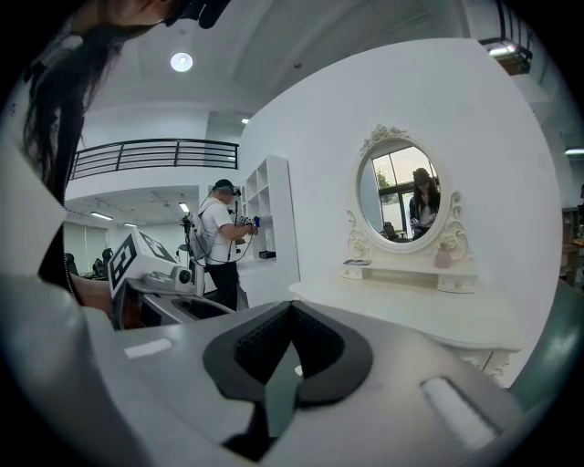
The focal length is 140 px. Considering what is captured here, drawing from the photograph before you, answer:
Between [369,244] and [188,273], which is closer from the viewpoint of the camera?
[188,273]

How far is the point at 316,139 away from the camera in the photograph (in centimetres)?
103.7

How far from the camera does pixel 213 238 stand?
1165mm

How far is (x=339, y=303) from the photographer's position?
1.687 feet

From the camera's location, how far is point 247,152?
254.5cm

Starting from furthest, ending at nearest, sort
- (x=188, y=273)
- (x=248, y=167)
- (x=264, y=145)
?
(x=248, y=167)
(x=264, y=145)
(x=188, y=273)

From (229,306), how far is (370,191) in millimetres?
1507

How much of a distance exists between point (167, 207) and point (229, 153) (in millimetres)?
2444

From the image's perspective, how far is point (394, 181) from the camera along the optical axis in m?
0.641

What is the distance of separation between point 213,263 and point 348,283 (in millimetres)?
1147

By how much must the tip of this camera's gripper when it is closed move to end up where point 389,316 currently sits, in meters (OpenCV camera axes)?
(0.325, 0.225, 0.251)

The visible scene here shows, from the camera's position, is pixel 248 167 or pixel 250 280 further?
pixel 248 167

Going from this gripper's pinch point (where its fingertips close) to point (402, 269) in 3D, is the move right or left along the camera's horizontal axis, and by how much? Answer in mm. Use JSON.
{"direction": "right", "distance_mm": 508}

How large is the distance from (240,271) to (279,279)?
0.380m

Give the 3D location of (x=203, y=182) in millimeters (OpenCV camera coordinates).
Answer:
(-2073, -1168, 2823)

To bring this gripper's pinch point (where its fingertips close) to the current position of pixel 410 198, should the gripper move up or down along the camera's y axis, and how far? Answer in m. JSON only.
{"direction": "up", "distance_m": 0.233}

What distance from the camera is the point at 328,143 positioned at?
0.945m

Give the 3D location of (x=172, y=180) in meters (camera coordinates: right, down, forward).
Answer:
(-2.698, -1.178, 2.411)

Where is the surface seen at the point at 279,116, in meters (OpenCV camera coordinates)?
(-0.164, -1.513, 1.481)

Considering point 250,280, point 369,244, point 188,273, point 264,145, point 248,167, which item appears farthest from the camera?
point 248,167

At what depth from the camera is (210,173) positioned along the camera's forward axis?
2.912 m

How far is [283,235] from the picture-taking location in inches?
53.12

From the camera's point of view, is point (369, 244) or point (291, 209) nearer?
point (369, 244)

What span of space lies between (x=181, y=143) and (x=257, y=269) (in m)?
3.823

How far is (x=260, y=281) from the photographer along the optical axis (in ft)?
3.880

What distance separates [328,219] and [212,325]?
1.043m

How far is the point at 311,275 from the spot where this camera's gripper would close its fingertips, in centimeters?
123.4
